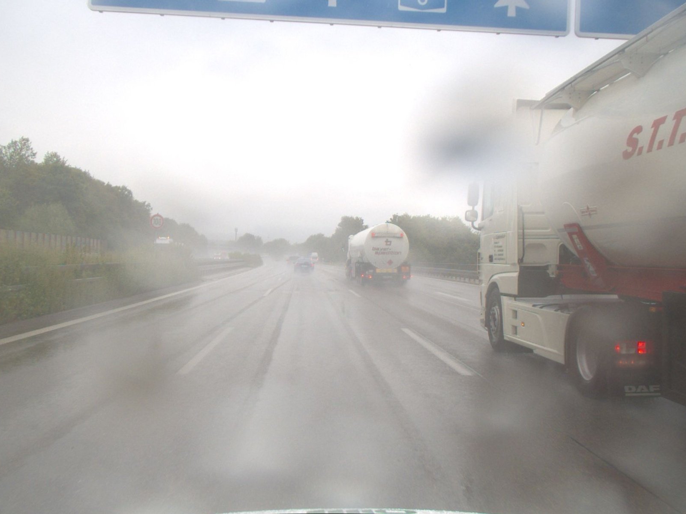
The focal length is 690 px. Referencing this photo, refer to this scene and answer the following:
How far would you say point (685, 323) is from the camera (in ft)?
21.1

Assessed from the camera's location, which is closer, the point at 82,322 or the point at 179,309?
the point at 82,322

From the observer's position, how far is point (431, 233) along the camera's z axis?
118ft

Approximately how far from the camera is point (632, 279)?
6615mm

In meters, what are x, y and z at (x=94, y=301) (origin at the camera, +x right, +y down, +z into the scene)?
(-7.33, 1.25, 20.27)

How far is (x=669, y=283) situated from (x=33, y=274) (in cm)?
1439

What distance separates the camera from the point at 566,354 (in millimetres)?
8635

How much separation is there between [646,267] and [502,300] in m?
4.97

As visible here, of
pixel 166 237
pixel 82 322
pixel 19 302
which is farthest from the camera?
pixel 166 237

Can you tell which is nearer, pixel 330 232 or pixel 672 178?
pixel 672 178

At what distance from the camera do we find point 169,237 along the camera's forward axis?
3559 centimetres

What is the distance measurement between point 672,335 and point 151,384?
3180 cm

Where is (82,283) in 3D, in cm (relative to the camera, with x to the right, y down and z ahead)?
(-746, 72, 1968)

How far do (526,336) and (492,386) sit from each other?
1882 mm

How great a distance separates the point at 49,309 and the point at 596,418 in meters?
13.5

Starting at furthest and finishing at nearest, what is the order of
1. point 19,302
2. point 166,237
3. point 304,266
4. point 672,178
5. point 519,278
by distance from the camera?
point 304,266, point 166,237, point 19,302, point 519,278, point 672,178

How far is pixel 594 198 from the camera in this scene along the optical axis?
7845 millimetres

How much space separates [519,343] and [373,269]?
84.2ft

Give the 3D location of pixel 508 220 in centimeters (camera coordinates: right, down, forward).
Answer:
(264, -55, 1111)

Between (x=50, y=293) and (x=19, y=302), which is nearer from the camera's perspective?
(x=19, y=302)

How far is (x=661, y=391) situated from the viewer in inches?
252

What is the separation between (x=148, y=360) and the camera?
35206 mm

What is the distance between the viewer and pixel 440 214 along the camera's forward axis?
36.0 metres
